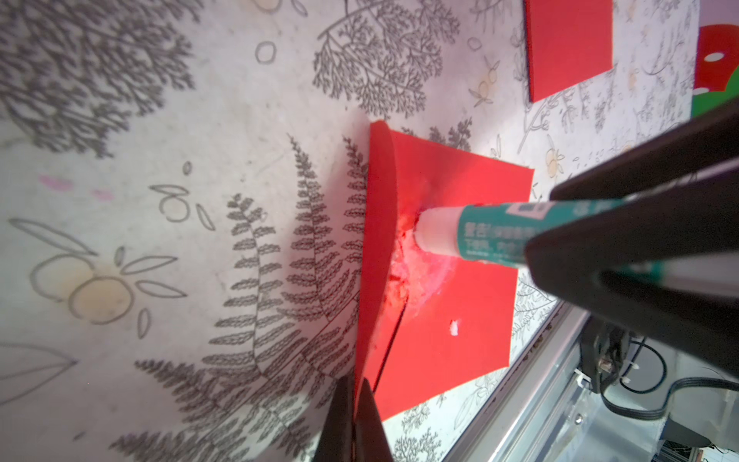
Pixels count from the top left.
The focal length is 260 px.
### Find the distance between pixel (x=340, y=243) and pixel (x=237, y=273).
[1] 0.066 metres [2] 0.032 metres
[2]

### Pixel (x=340, y=243) is less than 0.21 metres from camera, true?
[1] Yes [2] No
[1]

### Along the viewing direction, how far away is pixel (x=260, y=282)?
[1] 0.074 metres [2] 0.126 metres [3] 0.044 metres [4] 0.215 metres
[1]

### How far away from the viewer does pixel (x=252, y=51) sit?
[1] 0.040 metres [2] 0.025 metres [3] 0.015 metres [4] 0.066 metres
[4]

### What depth does the camera see pixel (x=237, y=273) at?
[1] 0.071 metres [2] 0.134 metres
[1]

### Checking: how far is pixel (x=320, y=285) from my camera right now?
[1] 0.084 metres [2] 0.180 metres
[1]

### depth of pixel (x=290, y=325)
[1] 0.115 metres [2] 0.165 metres [3] 0.080 metres
[3]

